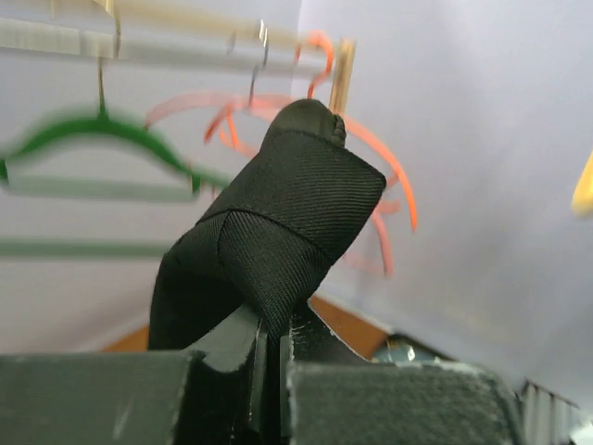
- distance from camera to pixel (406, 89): 77.3 centimetres
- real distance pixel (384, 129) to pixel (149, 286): 62.9 centimetres
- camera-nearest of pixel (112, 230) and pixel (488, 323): pixel (112, 230)
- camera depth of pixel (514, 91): 66.2 centimetres
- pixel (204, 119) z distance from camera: 75.8 centimetres
